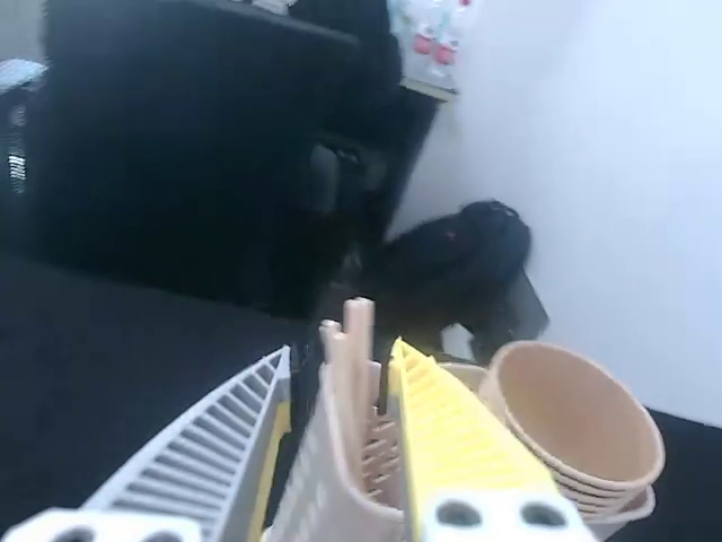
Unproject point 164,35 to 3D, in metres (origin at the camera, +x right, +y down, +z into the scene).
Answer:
(-0.186, -0.231, 0.522)

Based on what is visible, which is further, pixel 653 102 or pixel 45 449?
pixel 653 102

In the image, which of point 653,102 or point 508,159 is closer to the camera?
point 653,102

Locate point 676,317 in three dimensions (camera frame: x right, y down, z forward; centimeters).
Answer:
(54.9, 9.0, 86.1)

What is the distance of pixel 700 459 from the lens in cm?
50.0

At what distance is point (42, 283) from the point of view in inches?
16.40

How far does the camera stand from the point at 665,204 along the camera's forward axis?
3.036ft

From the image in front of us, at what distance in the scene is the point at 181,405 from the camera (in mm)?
369

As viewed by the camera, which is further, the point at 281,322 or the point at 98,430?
the point at 281,322

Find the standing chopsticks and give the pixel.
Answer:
(358, 339)

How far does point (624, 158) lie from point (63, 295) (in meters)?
1.040

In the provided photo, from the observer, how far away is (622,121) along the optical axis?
107.1cm

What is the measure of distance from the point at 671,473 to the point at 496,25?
1418mm

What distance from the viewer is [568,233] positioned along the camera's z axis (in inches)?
46.19

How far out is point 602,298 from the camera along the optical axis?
103.1cm

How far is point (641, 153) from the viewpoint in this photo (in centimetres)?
100.5

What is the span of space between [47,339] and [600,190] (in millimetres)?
1063

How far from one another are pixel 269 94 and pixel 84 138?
8.59 inches
